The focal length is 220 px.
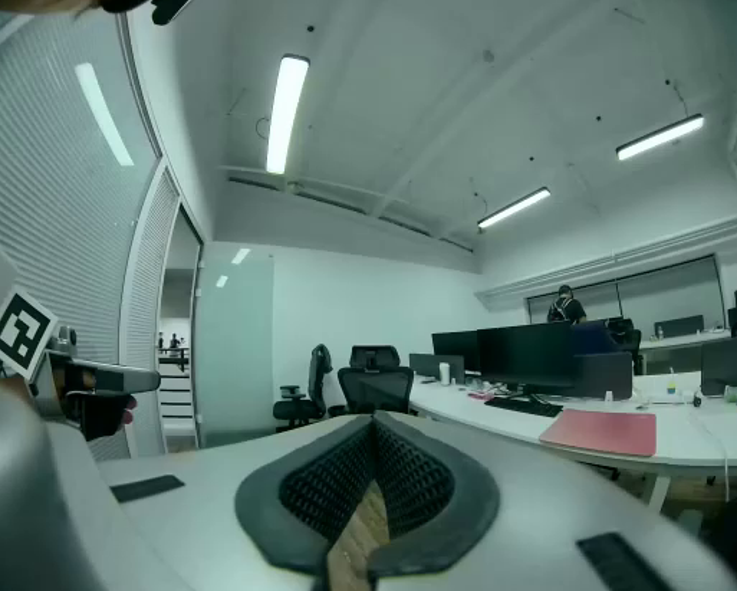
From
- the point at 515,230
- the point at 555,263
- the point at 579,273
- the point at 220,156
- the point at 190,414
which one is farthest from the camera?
the point at 515,230

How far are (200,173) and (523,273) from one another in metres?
5.340

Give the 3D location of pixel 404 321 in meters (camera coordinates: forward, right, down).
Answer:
(3.490, 0.583, 0.420)

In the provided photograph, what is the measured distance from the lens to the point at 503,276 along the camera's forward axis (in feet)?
13.720

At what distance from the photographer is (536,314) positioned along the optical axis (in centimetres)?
370.7

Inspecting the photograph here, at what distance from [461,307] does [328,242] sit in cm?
284.8

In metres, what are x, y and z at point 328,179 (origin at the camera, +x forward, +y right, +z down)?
(3.141, -0.626, -1.797)

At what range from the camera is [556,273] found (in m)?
2.906

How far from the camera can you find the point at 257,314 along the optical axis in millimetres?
2551

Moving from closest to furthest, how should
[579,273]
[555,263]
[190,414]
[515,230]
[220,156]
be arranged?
1. [190,414]
2. [220,156]
3. [579,273]
4. [555,263]
5. [515,230]

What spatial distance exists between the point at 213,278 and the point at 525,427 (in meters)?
3.204

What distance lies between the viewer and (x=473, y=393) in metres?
1.353

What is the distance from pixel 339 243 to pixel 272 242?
3.372 ft

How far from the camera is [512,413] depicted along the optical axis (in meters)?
0.904

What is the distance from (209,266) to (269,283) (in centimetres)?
81.0

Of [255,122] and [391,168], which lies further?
[391,168]

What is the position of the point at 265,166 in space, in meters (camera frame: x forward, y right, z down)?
(2.839, -1.540, -1.927)

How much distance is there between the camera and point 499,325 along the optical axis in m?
4.272

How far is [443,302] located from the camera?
397.8 cm

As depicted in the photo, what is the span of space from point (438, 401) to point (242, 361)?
7.228 feet

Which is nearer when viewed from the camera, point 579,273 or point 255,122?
point 255,122

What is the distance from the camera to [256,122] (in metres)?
2.136
